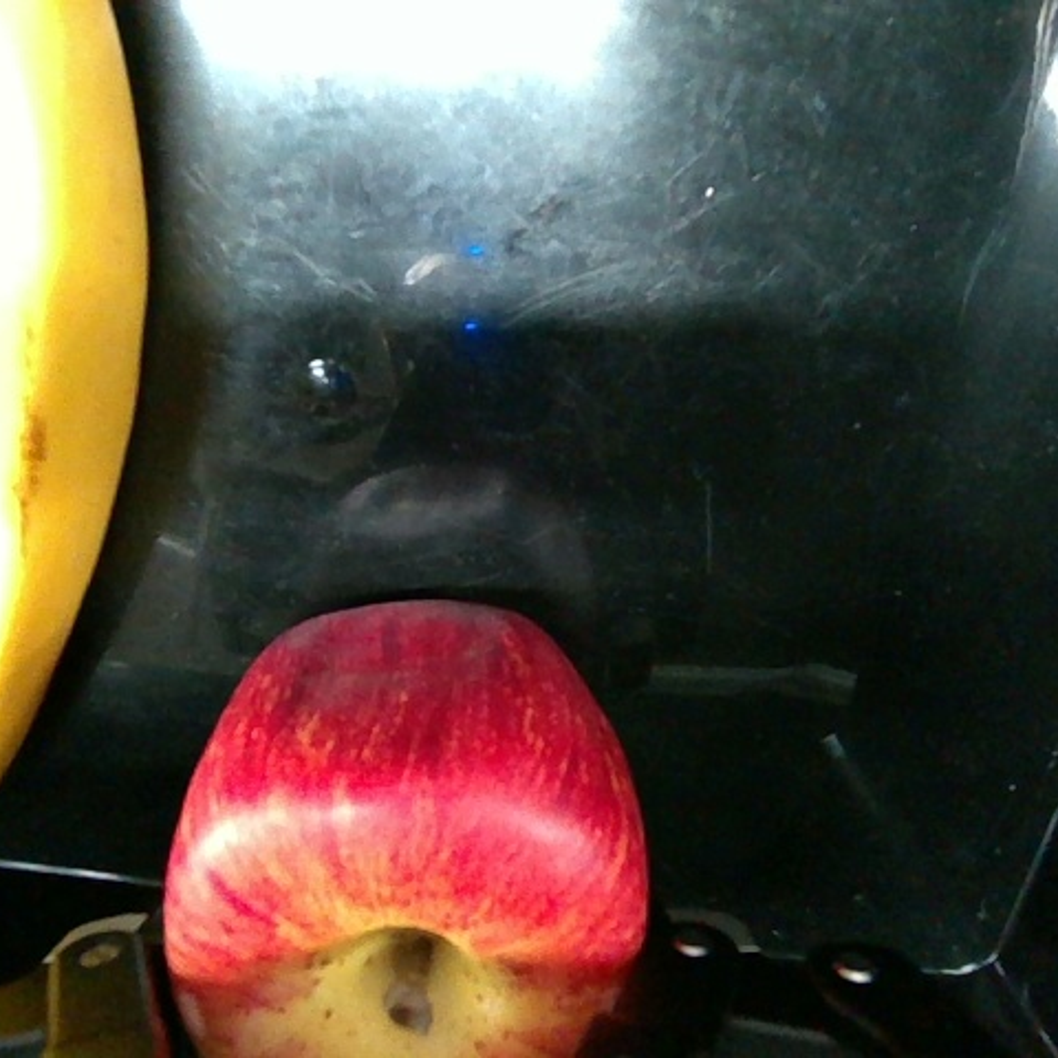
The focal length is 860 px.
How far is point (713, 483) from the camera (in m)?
0.144
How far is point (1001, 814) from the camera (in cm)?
16.7
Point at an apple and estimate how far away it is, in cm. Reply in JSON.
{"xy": [408, 869], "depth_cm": 9.7}
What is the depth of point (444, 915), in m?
0.099
